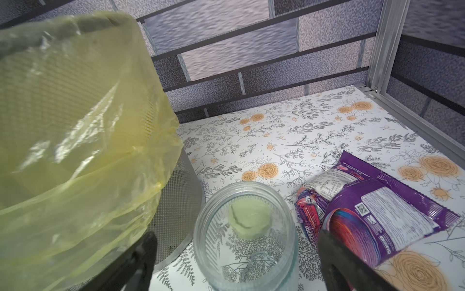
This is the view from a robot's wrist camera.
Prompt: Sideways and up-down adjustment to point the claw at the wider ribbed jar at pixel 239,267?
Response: right 0.006 m, down 0.147 m

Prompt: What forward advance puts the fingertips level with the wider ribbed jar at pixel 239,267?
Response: 0.067 m

